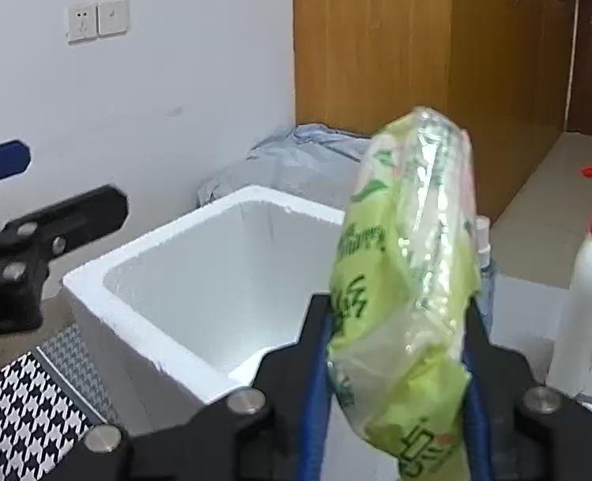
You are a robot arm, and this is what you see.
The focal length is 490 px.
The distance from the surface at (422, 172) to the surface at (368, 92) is 148 centimeters.
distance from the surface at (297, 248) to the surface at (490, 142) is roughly 166 centimeters
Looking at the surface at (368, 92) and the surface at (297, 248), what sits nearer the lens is the surface at (297, 248).
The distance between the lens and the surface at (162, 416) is 24 centimeters.
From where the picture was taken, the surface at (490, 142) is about 178 centimeters away.
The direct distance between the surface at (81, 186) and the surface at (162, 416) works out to 107 centimeters.
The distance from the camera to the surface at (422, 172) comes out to 11 centimeters.
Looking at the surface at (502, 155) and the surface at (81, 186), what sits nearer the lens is the surface at (81, 186).
